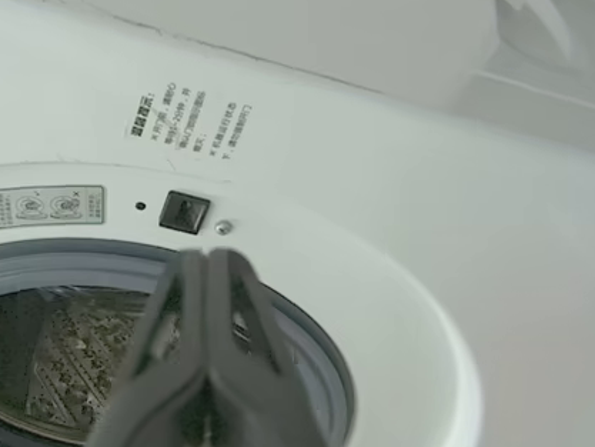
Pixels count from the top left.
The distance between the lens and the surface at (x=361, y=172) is 330 millimetres.
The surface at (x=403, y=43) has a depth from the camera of 364 millimetres.
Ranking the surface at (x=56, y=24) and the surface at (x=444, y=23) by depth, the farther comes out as the surface at (x=444, y=23).
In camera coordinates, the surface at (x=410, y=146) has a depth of 324 millimetres.
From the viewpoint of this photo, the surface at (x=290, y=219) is 366 millimetres away.
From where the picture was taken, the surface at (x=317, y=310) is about 417 millimetres away.
